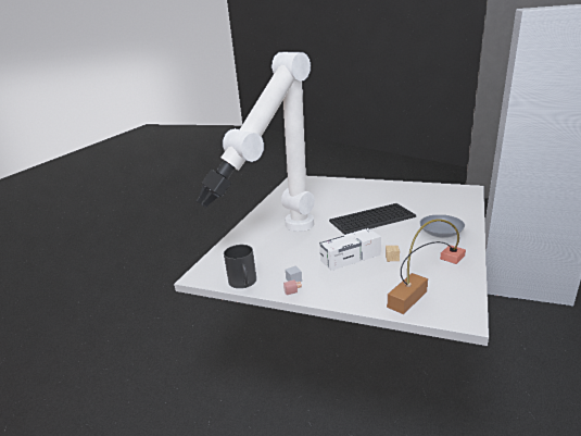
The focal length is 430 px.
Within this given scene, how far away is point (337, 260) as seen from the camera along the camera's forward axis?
4.326 ft

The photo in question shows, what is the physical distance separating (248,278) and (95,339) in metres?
1.335

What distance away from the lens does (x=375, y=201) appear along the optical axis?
5.842 ft

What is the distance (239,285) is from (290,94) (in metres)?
0.633

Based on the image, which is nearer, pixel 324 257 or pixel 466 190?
pixel 324 257

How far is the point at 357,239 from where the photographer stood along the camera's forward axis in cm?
135.0

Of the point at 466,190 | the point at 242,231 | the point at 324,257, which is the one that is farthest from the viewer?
the point at 466,190

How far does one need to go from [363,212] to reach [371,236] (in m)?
0.302

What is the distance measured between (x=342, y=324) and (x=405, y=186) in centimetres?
74.0

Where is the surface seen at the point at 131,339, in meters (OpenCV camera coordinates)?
(-0.790, 0.607, 2.122)

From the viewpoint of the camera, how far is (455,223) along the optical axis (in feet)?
4.947

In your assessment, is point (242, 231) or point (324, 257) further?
point (242, 231)

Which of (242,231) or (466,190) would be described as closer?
(242,231)

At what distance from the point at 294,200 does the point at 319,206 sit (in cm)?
26.6

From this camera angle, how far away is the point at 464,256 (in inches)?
52.44

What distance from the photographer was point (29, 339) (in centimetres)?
218.3

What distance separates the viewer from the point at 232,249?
1.306m

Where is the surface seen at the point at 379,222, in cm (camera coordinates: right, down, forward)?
(32.7, 1.6, 157.3)

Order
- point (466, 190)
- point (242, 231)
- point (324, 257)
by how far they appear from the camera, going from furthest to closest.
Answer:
point (466, 190) > point (242, 231) > point (324, 257)

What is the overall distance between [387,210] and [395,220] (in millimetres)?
81

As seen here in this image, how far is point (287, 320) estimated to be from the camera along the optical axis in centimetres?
216.9

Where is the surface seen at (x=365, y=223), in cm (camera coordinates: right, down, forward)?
(27.5, 2.0, 156.6)

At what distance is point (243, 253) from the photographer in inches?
51.93
